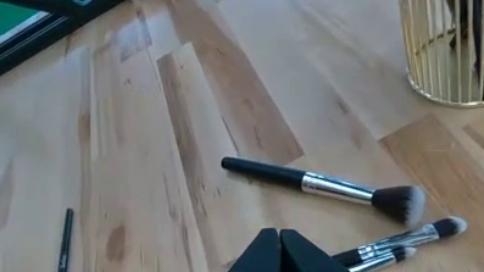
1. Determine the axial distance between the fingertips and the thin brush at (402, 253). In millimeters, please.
80 millimeters
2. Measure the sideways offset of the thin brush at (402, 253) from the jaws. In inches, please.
2.7 inches to the right
